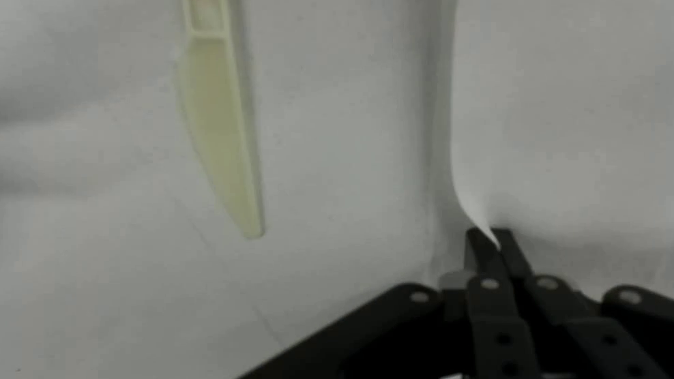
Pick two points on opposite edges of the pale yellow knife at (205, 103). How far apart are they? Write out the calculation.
Physical size ≈ 2.0 cm
Edge pixels: (182, 107), (249, 97)
Apparent size = √((249 − 182)² + (107 − 97)²) = 68 px
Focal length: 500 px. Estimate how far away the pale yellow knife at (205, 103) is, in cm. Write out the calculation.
Depth = focal length × physical size ÷ apparent size = 500 × 2.0 ÷ 68 = 14.7 cm
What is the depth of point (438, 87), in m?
0.146
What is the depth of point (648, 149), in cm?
15.1
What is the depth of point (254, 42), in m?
0.138
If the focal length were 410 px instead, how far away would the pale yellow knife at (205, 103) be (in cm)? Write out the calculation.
Depth = focal length × physical size ÷ apparent size = 410 × 2.0 ÷ 68 = 12.1 cm
